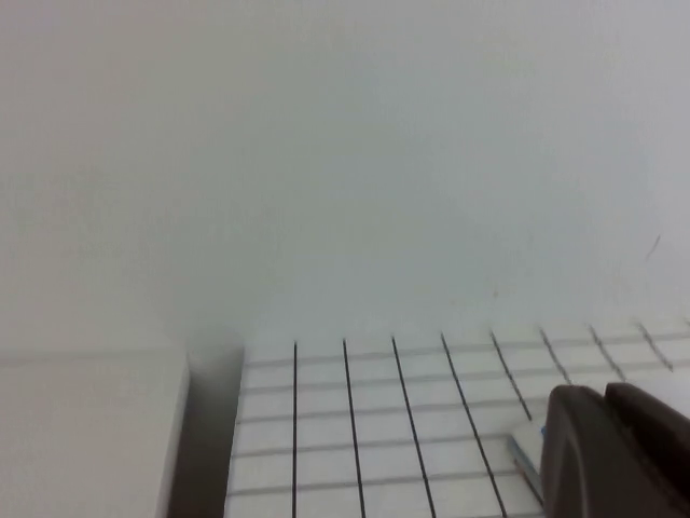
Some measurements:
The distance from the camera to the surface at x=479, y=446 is fifty-two centimetres.
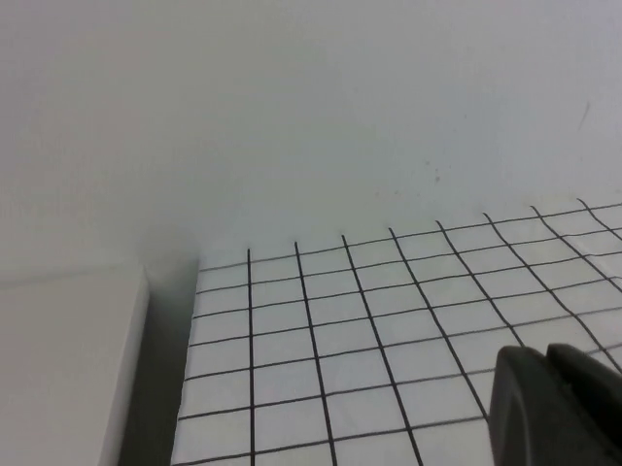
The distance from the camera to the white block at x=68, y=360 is forty-eight centimetres.
